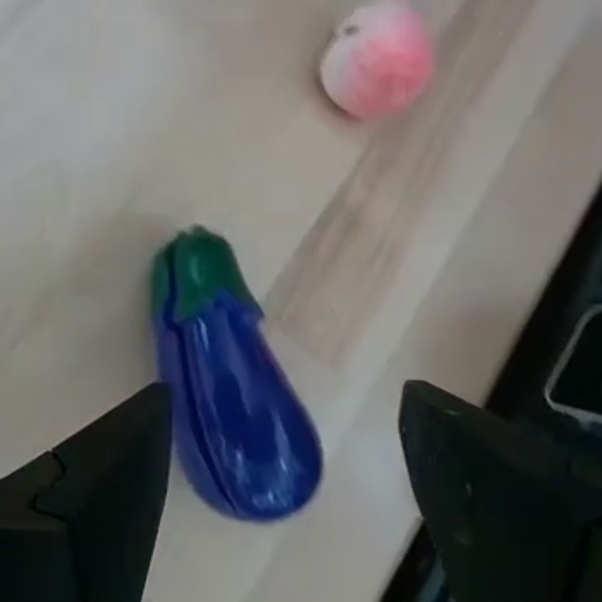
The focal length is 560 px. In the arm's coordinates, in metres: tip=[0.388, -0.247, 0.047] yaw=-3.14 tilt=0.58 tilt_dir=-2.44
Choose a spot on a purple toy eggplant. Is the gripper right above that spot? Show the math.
Purple toy eggplant: at (234, 406)
Spot straight below the gripper: (232, 394)
Error right in the picture ≈ 0.001 m
Error up in the picture ≈ -0.002 m
Picture right, in the arm's axes = (cos(yaw), sin(yaw)) = (cos(-3.14), sin(-3.14)) = (-1.000, -0.002)
Picture up, in the arm's axes = (-sin(yaw), cos(yaw)) = (0.002, -1.000)
Move = error right · picture right + error up · picture up = 0.001 · (-1.000, -0.002) + (-0.002) · (0.002, -1.000) = (-0.001, 0.002) m
Target = tip + move = (0.388, -0.247) + (-0.001, 0.002) = (0.387, -0.245) m
Length of the move = √((-0.001)² + 0.002²) = 0.002 m
Lined up (within 0.02 m)? 0.002 < 0.02, so yes
